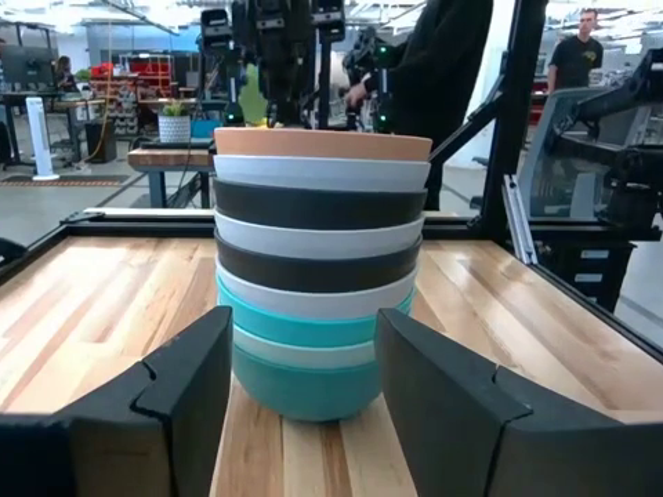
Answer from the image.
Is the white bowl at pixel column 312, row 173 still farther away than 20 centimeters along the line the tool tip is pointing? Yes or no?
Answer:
No.
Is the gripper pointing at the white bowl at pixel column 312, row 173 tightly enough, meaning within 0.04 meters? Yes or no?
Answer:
Yes.
